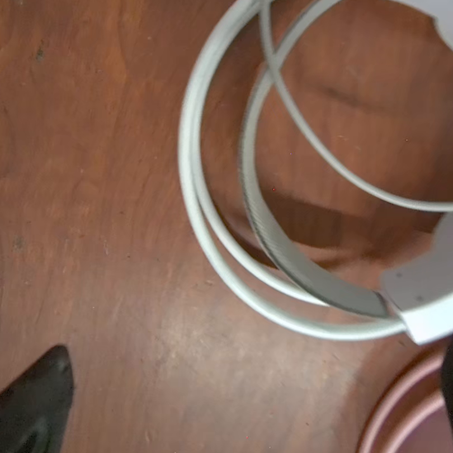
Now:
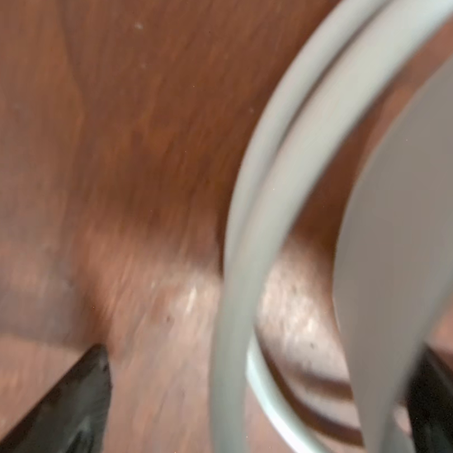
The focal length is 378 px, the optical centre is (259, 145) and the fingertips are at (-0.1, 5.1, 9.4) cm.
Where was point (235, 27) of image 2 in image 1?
[187, 37]
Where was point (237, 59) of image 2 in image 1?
[188, 51]
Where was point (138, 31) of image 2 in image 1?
[149, 40]
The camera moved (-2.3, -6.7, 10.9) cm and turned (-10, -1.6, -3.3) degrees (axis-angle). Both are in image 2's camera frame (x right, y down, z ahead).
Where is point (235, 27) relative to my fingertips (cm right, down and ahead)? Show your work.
In image 1: (187, 37)
Lens distortion: small, but non-square pixels can throw off triangulation
Depth ~ 8.3 cm
Right of the camera ~ -0.5 cm
Down from the camera ~ -2.4 cm
From the fingertips = (right, down, depth) - fingertips = (-0.5, -2.4, 8.3) - (-0.1, 5.1, 9.4) = (-0.4, -7.5, -1.1) cm
Between the fingers? no
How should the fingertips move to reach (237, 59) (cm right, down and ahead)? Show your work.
In image 1: (188, 51)
Lens distortion: small
Without the rotation = (188, 51) rotated by (10, 1.6, 3.3) degrees = (203, -26)
Parallax in y = -26 - 59 = -85 px
Pixels from centre = -26 - 145 = -171 px
Depth = (focal length * move down - pixels from centre * move ahead) / parallax = (378 * (-6.7) - (-171) * 10.9) / (-85) = (-2532.6 - (-1863.9)) / (-85) = -668.7 / (-85) = 7.9 cm
Right of the camera = (x - centre x) * depth / focal length = (237 - 259) * 7.9 / 378 = -0.5 cm
Down from the camera = (y - centre y) * depth / focal length = (59 - 145) * 7.9 / 378 = -1.8 cm
From the fingertips = (right, down, depth) - fingertips = (-0.5, -1.8, 7.9) - (-0.1, 5.1, 9.4) = (-0.4, -6.9, -1.5) cm
Between the fingers? no
